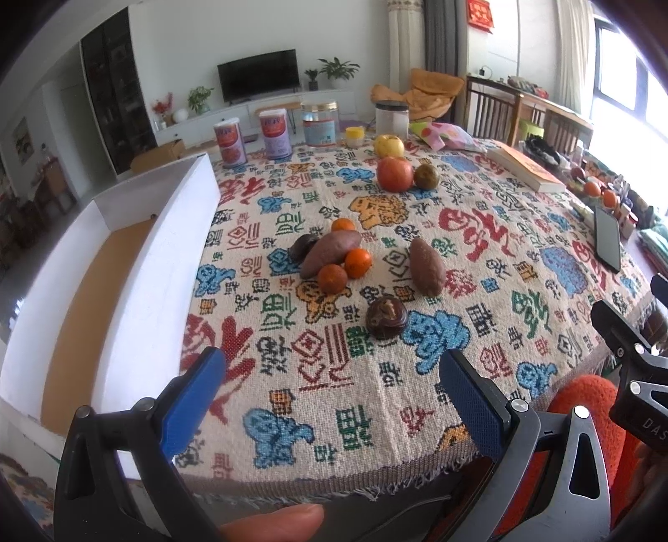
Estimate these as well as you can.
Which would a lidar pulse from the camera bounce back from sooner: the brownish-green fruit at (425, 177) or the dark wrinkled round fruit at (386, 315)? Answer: the dark wrinkled round fruit
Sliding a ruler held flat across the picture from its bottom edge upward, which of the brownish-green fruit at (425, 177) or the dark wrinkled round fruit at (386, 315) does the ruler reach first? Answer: the dark wrinkled round fruit
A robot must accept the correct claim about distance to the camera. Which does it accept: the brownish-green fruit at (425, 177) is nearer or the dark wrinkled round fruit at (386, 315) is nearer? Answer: the dark wrinkled round fruit is nearer
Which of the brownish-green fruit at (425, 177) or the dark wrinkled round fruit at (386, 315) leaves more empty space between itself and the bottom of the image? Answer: the brownish-green fruit
